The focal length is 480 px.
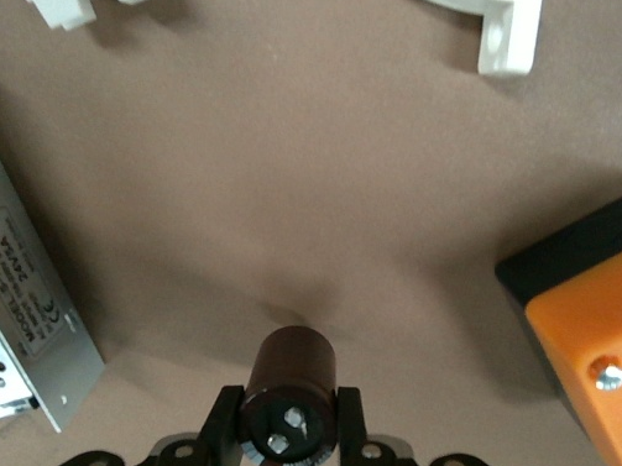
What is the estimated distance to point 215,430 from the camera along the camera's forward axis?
12.9 cm

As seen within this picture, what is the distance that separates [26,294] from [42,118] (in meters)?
0.059

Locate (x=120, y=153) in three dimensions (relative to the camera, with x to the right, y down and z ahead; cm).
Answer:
(-6.5, -2.7, 16.5)

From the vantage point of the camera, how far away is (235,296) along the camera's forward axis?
18.3cm

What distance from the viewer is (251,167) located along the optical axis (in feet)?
0.548

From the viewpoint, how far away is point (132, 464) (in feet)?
0.685

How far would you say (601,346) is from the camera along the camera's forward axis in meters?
0.121

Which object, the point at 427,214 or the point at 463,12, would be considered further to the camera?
the point at 427,214

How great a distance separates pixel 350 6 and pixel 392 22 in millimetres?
14

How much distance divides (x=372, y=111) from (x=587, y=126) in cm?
7.4

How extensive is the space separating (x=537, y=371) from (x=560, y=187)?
0.078m

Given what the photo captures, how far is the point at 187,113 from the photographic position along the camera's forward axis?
0.161 metres

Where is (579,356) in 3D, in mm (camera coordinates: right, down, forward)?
(71, 33, 123)

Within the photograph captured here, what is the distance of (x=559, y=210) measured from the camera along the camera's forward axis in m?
0.172

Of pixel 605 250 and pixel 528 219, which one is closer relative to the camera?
pixel 605 250

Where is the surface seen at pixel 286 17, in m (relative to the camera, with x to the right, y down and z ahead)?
(-0.008, -0.067, 0.152)

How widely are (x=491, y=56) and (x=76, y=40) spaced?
0.128 meters

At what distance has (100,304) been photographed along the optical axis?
0.183 metres

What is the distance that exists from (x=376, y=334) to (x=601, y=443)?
8.2cm

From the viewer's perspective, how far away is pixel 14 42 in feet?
0.503
